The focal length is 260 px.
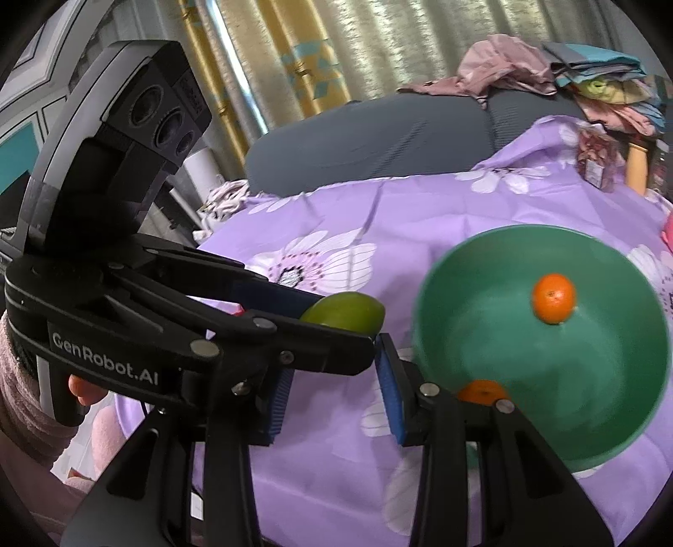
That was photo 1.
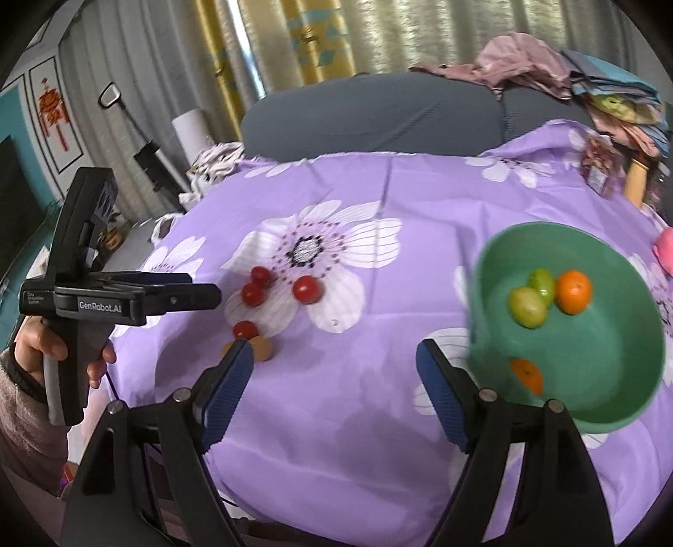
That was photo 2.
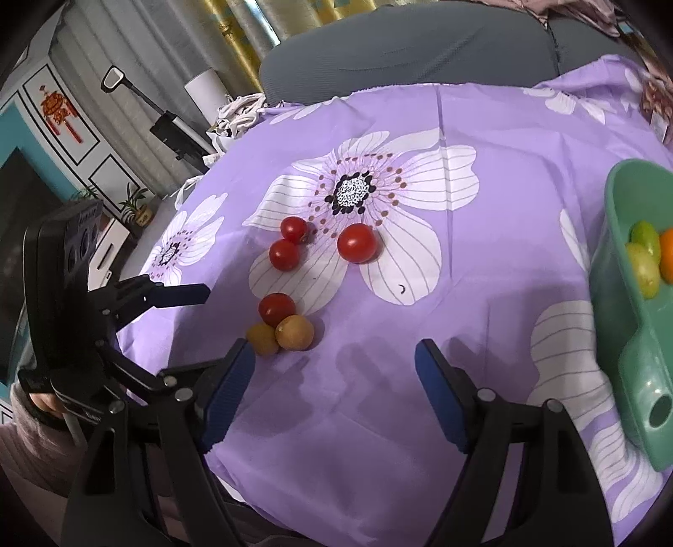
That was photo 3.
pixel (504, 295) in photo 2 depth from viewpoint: 0.222 metres
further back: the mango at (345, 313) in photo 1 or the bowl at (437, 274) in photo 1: The bowl
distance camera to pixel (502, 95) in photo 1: 0.413 metres
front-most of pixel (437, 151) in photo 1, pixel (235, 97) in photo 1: Pixel (437, 151) in photo 1
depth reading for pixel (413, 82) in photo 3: 0.432 metres
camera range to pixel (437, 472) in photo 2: 0.119 metres
